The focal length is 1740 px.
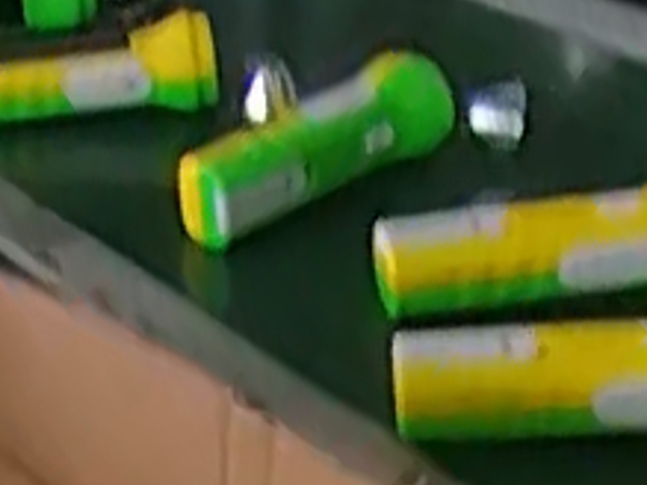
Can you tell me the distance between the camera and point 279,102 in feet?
3.388

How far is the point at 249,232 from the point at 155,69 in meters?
0.149

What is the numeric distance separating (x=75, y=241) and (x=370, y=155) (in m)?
0.177

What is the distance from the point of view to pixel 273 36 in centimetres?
141.8

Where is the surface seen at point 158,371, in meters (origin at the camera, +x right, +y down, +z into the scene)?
(-0.056, 0.043, 0.588)

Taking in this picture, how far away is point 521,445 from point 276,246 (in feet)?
0.741

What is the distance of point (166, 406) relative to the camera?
0.598m

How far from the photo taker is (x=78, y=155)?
1051mm

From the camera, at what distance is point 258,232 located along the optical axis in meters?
0.882

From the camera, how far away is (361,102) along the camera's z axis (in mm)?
929

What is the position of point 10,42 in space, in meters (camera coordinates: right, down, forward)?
(-0.197, -0.126, 1.095)

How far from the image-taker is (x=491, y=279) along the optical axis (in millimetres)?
799

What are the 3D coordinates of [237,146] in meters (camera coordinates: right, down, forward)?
(-0.043, -0.047, 0.867)

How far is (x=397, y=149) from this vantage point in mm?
937

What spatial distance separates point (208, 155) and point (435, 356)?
0.207 m

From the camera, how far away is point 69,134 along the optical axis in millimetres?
1030

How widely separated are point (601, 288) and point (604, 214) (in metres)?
0.033
